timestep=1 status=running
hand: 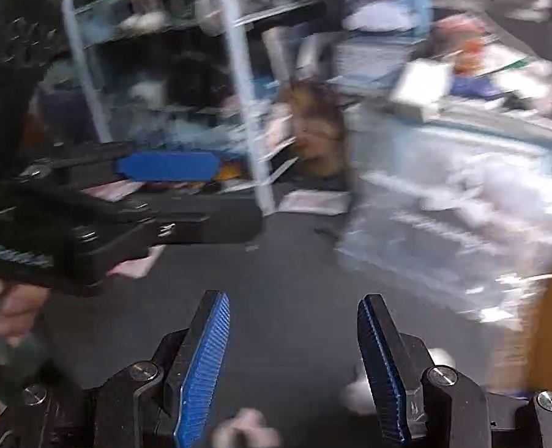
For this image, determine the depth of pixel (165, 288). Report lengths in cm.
42.3 cm.
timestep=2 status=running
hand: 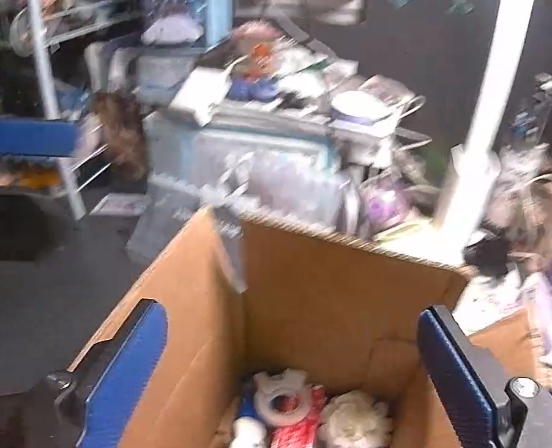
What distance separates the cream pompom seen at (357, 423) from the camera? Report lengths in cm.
24.6 cm.
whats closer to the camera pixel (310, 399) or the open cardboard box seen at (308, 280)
The open cardboard box seen at (308, 280).
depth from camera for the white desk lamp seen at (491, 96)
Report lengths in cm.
31.8 cm.
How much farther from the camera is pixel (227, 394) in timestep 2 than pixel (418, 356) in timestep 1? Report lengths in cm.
18.6 cm.
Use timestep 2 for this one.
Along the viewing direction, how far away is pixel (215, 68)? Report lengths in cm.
41.7 cm.
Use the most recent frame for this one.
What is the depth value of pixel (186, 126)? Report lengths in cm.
42.2 cm.
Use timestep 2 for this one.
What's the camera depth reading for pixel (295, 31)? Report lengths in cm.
50.0 cm.
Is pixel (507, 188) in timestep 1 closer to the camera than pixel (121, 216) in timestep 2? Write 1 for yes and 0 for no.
1
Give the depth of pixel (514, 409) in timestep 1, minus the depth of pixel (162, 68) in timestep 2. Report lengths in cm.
-37.1 cm.
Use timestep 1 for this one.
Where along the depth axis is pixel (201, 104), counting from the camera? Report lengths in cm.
46.1 cm.
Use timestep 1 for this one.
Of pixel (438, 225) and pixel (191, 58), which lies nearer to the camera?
Pixel (438, 225).
